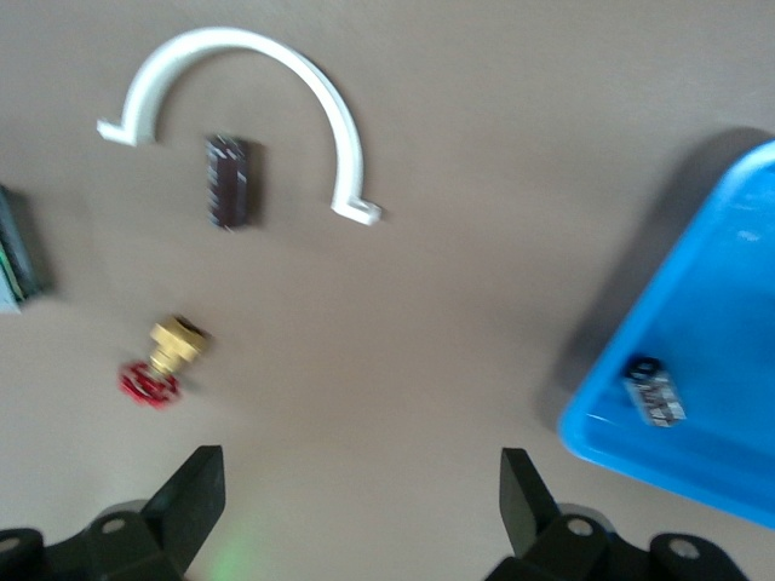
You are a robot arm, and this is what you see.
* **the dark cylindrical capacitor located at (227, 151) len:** 2.5 inches.
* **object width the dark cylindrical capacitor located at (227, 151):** 1.0 inches.
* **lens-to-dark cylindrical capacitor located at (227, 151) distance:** 12.5 inches.
